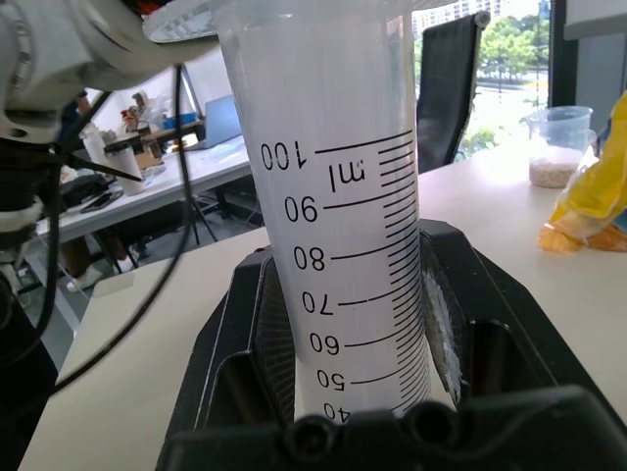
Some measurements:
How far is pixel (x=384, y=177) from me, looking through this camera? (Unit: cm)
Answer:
Pixel (x=384, y=177) lies at roughly 6.8cm from the camera.
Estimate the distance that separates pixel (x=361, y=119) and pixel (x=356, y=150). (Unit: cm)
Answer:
The estimated distance from pixel (x=356, y=150) to pixel (x=361, y=119) is 0.5cm.
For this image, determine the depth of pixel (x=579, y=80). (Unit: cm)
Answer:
The photo places pixel (x=579, y=80) at a depth of 82.9cm.
